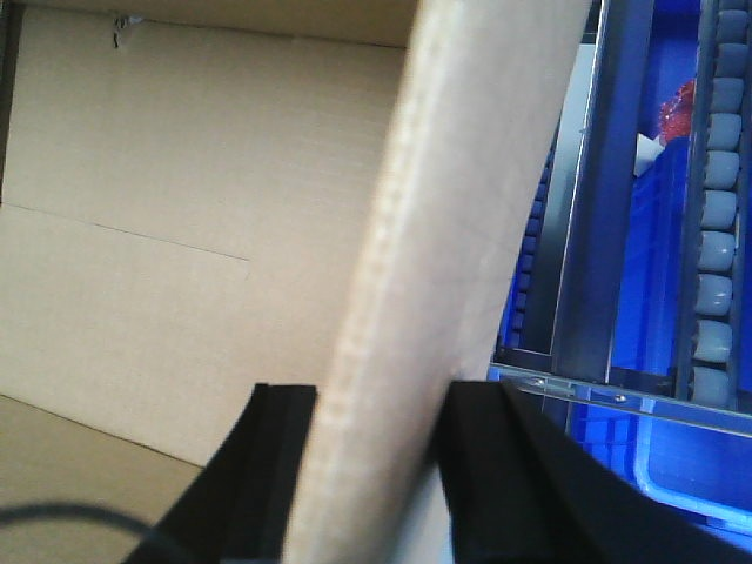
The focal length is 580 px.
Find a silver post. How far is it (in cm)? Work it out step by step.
Position in the image: (599, 212)
Edges: (576, 185), (631, 192)
Span in the image = √((631 − 576)² + (192 − 185)²) = 55 px
Actual span ≈ 4.3 cm
Distance = focal length × actual span / span in the image = 580 × 4.3 / 55 = 45.3 cm
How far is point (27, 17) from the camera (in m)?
0.41
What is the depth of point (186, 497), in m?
0.08
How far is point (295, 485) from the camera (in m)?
0.08
